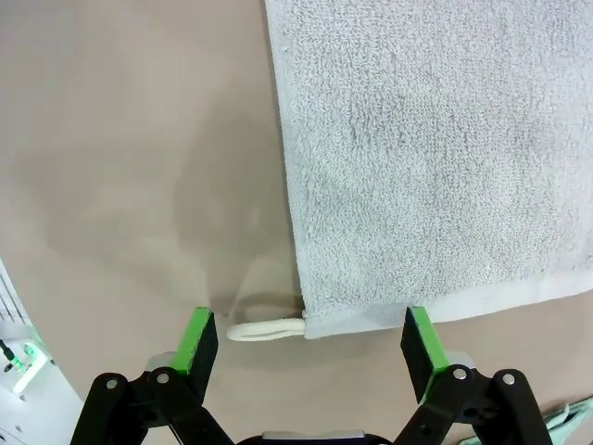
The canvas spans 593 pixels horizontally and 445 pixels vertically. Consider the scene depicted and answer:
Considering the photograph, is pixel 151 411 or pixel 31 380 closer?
pixel 151 411

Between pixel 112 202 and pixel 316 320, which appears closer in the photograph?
pixel 112 202

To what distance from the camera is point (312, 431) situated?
19.9 cm

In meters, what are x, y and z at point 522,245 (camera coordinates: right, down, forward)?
(0.108, 0.008, 0.138)

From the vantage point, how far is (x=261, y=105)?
0.381 feet

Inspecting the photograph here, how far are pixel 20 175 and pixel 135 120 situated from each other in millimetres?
78

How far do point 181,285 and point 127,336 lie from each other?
56 millimetres

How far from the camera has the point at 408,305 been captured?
0.498ft

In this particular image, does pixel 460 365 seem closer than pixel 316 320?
Yes

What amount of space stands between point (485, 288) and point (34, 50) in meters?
0.244

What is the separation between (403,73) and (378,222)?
0.197 ft

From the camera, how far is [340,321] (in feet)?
0.510

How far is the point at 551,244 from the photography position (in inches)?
5.39

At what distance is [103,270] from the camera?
148mm

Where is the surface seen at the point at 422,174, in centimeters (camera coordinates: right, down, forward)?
(4.9, -2.1, 12.6)

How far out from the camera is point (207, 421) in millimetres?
74

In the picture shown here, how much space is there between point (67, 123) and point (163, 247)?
0.072 meters

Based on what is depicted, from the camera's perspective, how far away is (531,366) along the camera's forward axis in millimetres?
176

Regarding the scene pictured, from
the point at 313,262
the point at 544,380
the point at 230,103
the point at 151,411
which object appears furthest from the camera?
the point at 544,380

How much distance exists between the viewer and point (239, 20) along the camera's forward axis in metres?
0.103

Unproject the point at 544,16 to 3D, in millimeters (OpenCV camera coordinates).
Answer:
(104, -90, 93)

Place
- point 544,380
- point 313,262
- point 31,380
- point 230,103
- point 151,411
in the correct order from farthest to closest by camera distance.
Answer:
point 31,380, point 544,380, point 313,262, point 230,103, point 151,411

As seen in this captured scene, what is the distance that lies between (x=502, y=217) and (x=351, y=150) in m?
0.076
